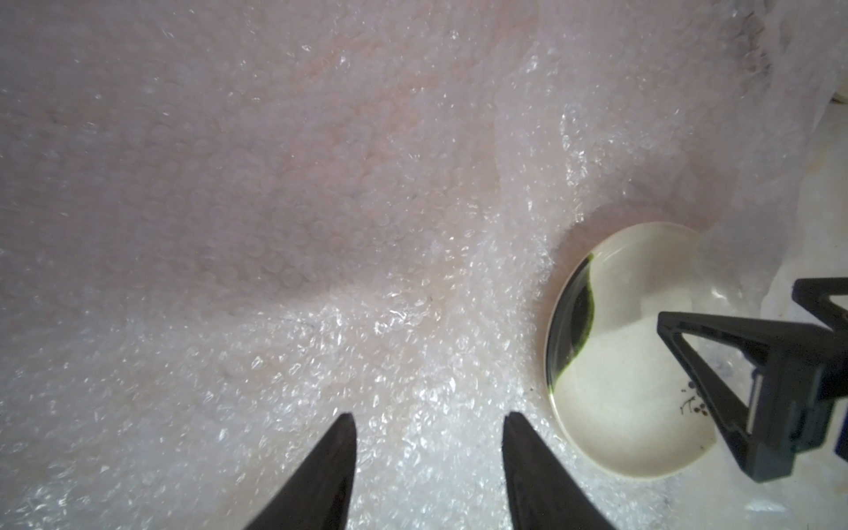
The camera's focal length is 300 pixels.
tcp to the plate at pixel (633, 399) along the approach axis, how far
3 in.
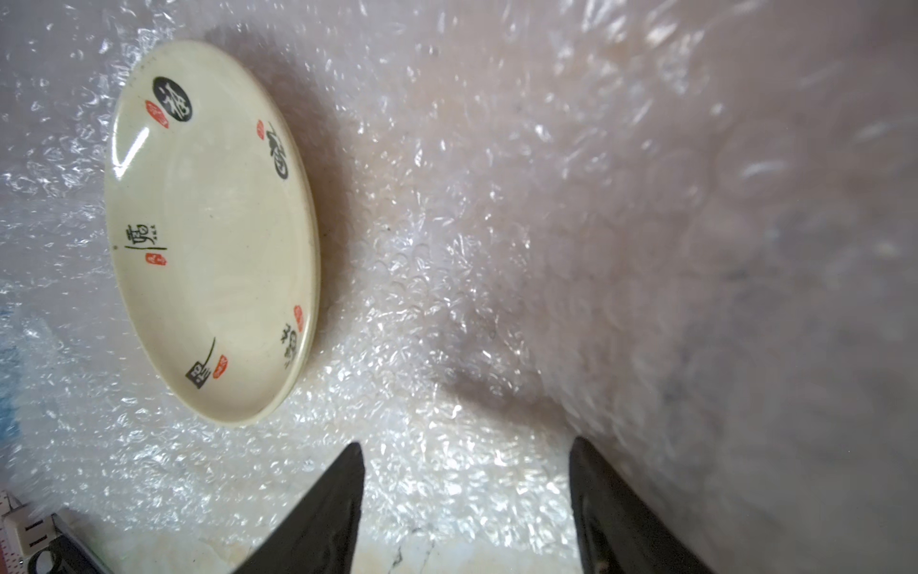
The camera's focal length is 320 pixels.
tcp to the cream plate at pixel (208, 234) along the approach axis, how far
4 in.
